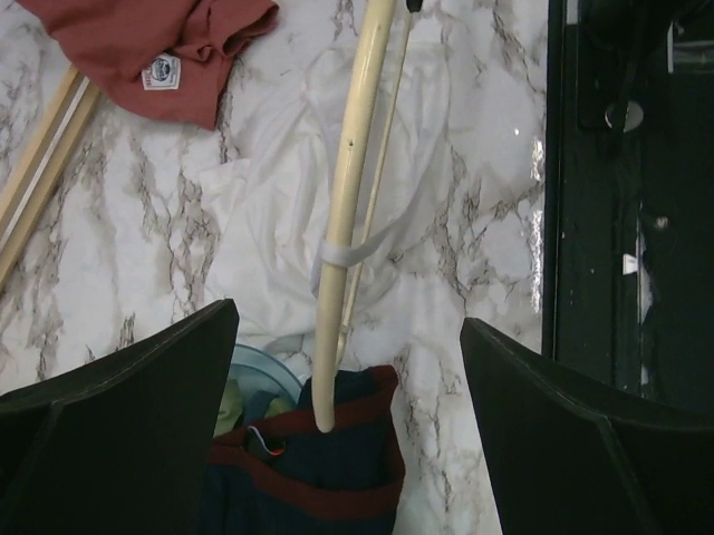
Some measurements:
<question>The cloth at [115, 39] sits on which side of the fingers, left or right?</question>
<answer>Easy: left.</answer>
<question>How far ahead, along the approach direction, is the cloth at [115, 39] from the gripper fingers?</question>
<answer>0.376 m along the approach axis.</answer>
